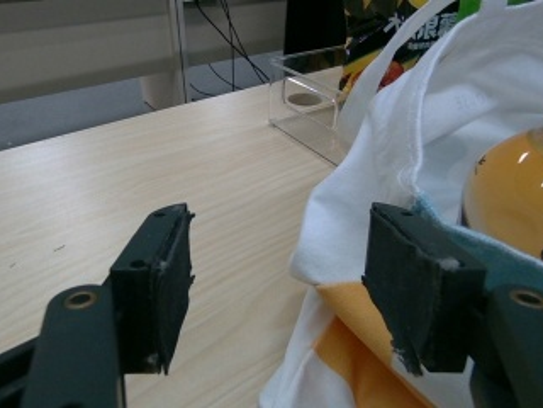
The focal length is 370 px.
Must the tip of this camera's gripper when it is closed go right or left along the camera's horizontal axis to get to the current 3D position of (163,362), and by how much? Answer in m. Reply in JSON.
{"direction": "left", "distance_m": 0.025}

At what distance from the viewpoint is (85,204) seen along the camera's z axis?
317 millimetres

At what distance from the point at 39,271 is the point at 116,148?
18.1cm

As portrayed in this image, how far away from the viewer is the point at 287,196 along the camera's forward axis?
33.9 cm

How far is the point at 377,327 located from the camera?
146 millimetres

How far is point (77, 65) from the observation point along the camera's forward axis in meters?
1.322

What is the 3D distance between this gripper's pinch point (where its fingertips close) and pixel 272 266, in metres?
0.161

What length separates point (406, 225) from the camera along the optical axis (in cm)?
8.9

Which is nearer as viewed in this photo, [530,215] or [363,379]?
[530,215]

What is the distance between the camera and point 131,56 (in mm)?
1436

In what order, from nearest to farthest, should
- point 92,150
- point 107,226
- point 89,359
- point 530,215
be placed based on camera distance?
point 89,359 < point 530,215 < point 107,226 < point 92,150

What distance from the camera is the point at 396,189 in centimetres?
9.9

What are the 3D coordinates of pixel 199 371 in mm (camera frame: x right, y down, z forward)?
(-41, 94, 205)

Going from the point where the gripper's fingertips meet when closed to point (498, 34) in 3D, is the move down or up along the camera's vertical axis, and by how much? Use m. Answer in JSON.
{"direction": "up", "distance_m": 0.107}

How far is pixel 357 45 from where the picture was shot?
447 millimetres

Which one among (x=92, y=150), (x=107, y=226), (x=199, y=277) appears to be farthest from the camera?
(x=92, y=150)

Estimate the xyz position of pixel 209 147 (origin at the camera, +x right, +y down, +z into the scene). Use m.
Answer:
(-0.070, -0.063, 0.408)

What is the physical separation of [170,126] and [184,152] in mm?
70

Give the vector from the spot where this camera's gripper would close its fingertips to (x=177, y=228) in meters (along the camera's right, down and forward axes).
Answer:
(-0.026, -0.002, -0.024)

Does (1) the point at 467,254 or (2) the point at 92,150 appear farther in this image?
(2) the point at 92,150

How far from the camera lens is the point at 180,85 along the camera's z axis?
1639 mm

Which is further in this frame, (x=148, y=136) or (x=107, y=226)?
(x=148, y=136)

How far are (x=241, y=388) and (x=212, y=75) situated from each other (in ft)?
6.819

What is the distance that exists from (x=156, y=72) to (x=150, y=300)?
163.8 cm

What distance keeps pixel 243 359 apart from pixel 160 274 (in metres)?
0.159

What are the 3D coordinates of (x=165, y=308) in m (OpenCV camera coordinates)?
(-0.022, 0.022, 0.076)

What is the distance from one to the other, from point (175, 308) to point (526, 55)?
282 mm
